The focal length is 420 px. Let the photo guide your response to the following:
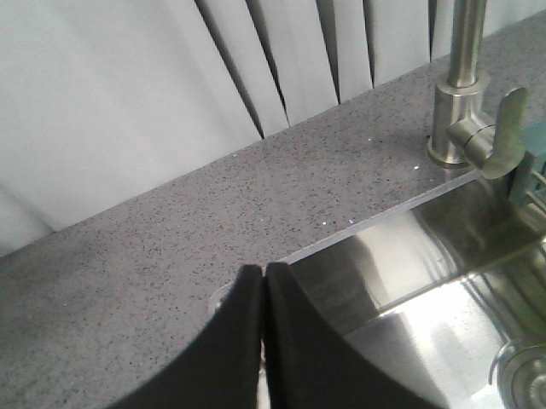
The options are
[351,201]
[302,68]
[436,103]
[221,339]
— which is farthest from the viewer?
[302,68]

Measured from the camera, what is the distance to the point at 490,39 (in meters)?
0.55

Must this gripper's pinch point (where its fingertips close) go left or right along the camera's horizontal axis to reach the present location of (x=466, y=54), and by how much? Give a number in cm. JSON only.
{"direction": "right", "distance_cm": 17.2}

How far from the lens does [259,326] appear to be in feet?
0.28

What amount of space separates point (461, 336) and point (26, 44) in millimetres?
574

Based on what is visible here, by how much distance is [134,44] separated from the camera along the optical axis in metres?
0.42

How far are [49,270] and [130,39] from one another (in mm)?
293

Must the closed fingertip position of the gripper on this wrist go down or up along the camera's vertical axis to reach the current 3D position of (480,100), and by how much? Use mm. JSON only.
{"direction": "up", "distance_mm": 107}

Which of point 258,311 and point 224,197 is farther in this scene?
point 224,197

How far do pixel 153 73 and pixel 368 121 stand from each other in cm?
25.9

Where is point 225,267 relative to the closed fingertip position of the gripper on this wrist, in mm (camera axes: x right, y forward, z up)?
(-37, 323, -57)

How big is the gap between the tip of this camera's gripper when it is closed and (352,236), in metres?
0.33

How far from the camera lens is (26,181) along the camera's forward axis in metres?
0.48

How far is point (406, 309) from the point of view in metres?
0.56

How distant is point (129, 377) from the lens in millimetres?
396

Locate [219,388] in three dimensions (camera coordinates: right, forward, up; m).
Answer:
(-0.006, 0.062, -0.030)

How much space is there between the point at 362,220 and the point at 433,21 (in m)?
0.27

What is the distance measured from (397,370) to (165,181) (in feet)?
1.22

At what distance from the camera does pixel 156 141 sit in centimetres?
50.8

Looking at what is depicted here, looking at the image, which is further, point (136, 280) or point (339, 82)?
point (339, 82)

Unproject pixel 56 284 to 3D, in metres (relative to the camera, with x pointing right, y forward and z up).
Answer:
(-0.237, 0.495, -0.115)

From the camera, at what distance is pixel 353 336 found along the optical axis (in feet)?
1.82

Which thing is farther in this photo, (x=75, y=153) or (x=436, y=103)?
(x=75, y=153)

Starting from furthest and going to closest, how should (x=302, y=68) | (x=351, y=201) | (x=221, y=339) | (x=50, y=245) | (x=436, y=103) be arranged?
(x=50, y=245) → (x=302, y=68) → (x=351, y=201) → (x=436, y=103) → (x=221, y=339)

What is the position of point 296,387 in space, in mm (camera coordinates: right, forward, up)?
(5, 62, -30)

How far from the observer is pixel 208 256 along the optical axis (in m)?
0.46

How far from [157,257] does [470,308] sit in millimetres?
395
